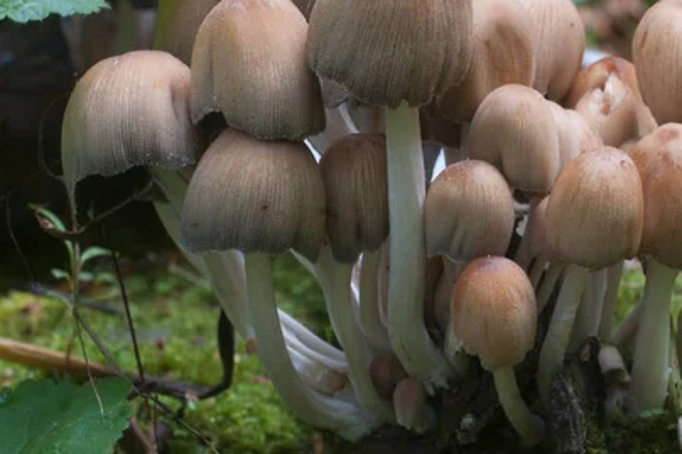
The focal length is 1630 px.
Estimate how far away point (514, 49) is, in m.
0.267
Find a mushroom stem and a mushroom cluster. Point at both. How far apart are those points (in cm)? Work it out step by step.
Mushroom stem: at (407, 248), depth ≈ 26.2 cm
Mushroom cluster: at (367, 132), depth ≈ 27.3 cm
Gap in the image plane ≈ 2.0 cm
Depth gap = 27.3 − 26.2 = 1.1 cm
Total distance = √(gap in the image plane² + depth gap²) = √(2.0² + 1.1²) = 2.3 cm
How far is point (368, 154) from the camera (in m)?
0.261
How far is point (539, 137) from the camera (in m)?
0.254
